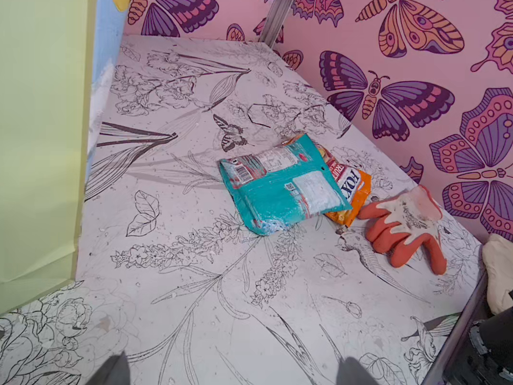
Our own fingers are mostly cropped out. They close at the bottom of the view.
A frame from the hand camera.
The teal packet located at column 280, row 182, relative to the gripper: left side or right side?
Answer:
Right.
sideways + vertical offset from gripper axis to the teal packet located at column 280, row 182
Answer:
7.3 cm right, 10.6 cm down.
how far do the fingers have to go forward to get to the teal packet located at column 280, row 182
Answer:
35.0 cm.
